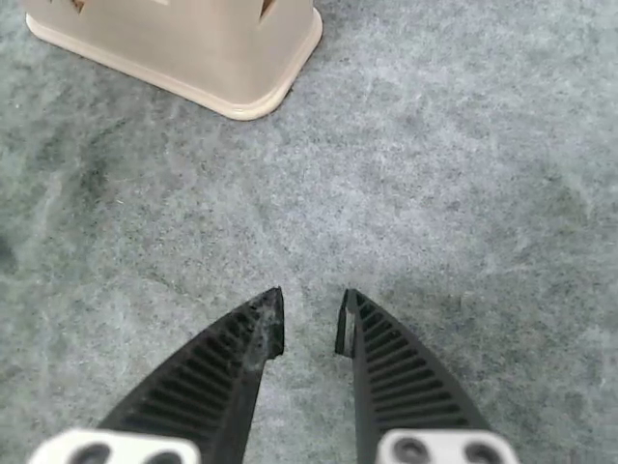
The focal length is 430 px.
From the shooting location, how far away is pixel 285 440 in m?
0.148

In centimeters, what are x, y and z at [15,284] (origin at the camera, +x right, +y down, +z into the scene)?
(-11.8, 2.0, 17.1)

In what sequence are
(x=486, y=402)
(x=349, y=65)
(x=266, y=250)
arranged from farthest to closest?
(x=349, y=65)
(x=266, y=250)
(x=486, y=402)

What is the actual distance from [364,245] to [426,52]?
10.0cm

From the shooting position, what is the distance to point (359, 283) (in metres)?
0.167

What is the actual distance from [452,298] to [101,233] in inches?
5.54

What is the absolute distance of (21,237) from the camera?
17.8 cm

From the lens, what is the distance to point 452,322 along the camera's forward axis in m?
0.160

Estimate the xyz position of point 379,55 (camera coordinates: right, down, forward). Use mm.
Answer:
(29, -83, 205)

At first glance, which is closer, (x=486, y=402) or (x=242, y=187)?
(x=486, y=402)

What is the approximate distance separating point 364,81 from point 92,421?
175 millimetres

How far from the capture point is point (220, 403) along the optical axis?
86 mm

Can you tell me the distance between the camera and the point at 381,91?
0.198 meters

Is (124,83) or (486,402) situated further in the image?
(124,83)

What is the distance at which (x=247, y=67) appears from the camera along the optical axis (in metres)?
0.172

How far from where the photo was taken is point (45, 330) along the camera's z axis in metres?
0.164

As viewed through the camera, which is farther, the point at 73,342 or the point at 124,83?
the point at 124,83

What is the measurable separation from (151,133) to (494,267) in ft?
0.508

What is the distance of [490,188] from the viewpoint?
0.179 metres

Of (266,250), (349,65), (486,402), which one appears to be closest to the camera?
(486,402)

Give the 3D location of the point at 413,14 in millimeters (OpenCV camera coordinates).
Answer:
(46, -106, 213)

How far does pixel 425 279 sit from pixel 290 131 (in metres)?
0.086

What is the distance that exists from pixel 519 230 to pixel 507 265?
0.61 inches
